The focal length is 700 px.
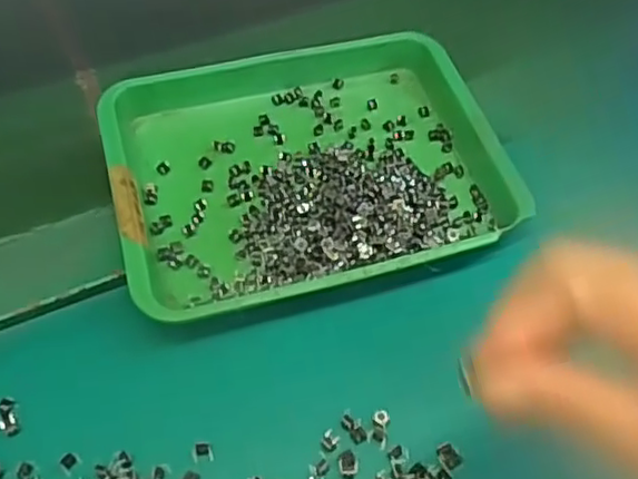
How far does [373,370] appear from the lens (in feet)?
1.08

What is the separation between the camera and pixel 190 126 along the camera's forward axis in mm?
425

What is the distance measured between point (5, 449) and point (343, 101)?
0.27 m

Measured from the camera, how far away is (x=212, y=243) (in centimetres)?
37.8

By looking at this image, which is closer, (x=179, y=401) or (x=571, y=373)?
(x=571, y=373)

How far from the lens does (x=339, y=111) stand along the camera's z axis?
0.43 m

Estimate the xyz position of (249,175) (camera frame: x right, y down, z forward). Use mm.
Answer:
(-40, -37, 403)

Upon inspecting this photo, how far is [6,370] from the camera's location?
341mm

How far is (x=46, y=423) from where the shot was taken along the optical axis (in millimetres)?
320

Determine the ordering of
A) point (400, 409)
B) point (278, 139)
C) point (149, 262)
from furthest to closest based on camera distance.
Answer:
1. point (278, 139)
2. point (149, 262)
3. point (400, 409)

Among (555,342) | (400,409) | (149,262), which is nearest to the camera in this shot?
(555,342)

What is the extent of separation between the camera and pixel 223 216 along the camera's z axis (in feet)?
1.27

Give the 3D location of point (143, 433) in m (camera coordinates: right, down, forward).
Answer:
(-0.079, 0.087, 0.314)

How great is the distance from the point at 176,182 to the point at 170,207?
1.9 centimetres

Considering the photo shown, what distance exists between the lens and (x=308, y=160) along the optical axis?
1.335 ft

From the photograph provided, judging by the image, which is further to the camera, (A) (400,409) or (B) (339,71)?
(B) (339,71)

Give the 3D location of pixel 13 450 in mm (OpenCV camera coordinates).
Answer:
(-136, 94, 313)

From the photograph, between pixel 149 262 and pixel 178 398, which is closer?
pixel 178 398

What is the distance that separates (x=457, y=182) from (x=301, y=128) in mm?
99

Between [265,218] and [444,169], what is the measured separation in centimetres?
11.1

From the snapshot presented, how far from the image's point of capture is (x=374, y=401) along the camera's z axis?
0.32 metres

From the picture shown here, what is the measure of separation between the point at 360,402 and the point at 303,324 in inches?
1.84
